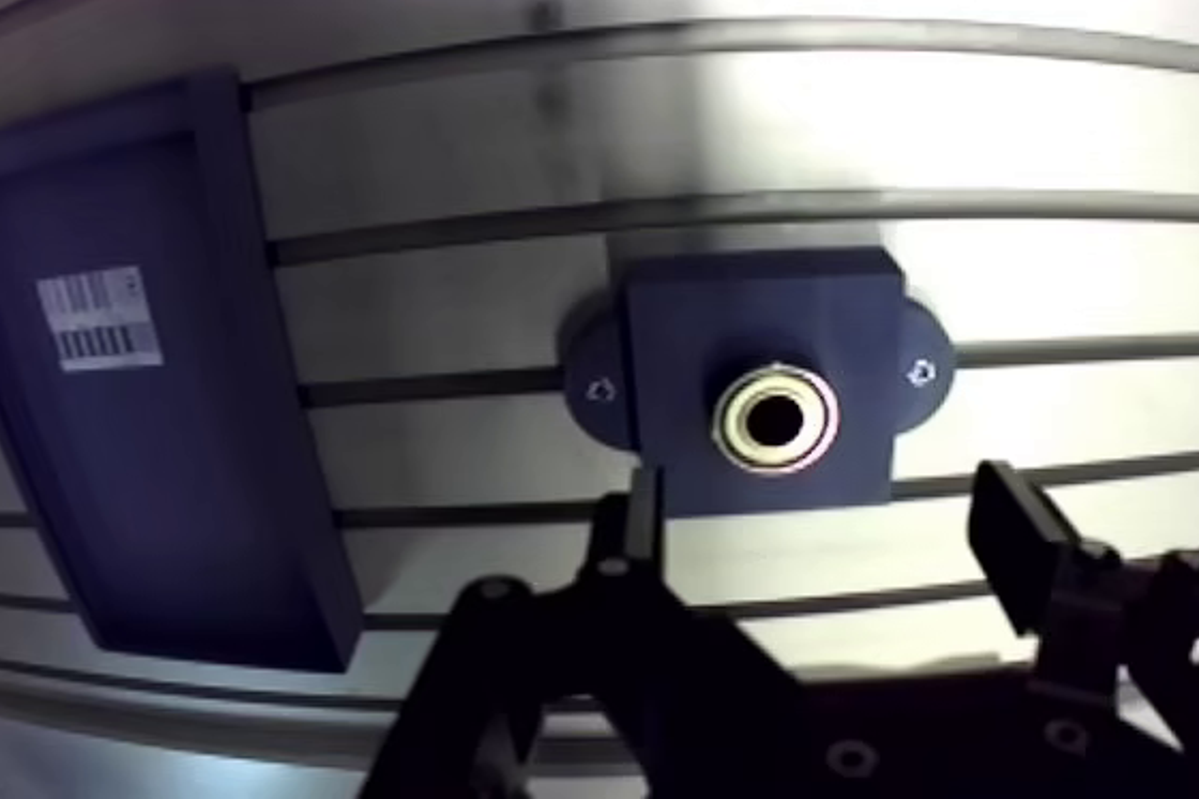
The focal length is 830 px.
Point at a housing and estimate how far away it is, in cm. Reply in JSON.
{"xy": [761, 315], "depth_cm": 21.7}
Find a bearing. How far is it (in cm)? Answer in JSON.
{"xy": [731, 420], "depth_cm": 22.3}
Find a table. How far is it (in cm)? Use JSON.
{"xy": [1148, 275], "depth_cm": 23.8}
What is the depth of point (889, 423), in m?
0.234
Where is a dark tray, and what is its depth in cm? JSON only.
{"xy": [140, 489], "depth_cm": 26.2}
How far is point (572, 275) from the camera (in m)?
0.237
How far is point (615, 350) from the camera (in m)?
0.239
